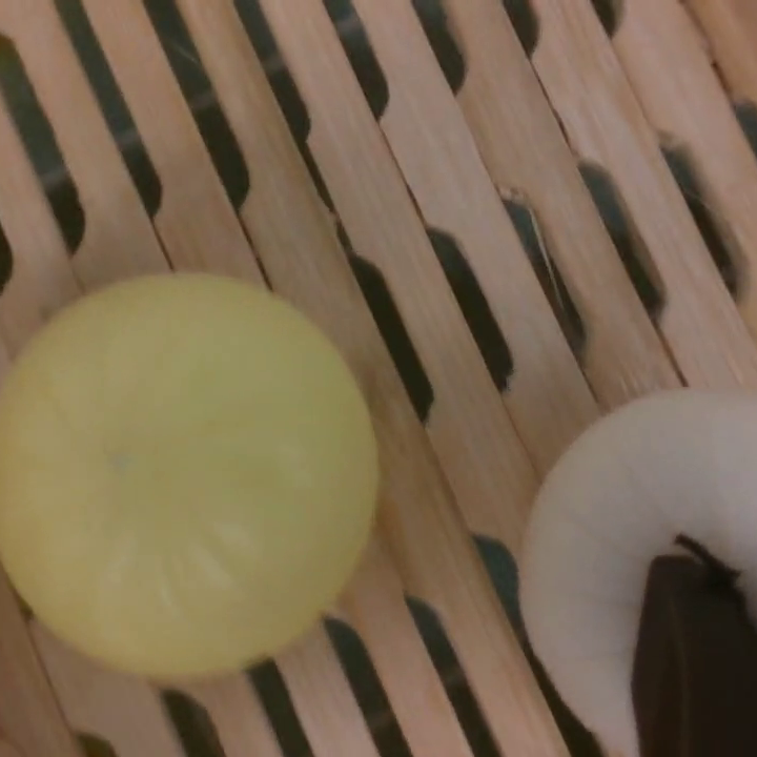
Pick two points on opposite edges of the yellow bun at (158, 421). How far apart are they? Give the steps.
Physical size ≈ 5.4 cm
Edges: (104, 291), (257, 660)
Size in the image = sqrt((257 - 104)^2 + (660 - 291)^2) = 399 px
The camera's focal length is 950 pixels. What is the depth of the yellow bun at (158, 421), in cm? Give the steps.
Depth = focal length * physical size / size in the image = 950 * 5.4 / 399 = 12.9 cm
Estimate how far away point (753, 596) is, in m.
0.109
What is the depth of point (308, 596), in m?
0.131
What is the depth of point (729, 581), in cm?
10.8
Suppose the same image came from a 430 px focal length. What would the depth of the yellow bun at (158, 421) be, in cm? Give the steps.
Depth = focal length * physical size / size in the image = 430 * 5.4 / 399 = 5.8 cm
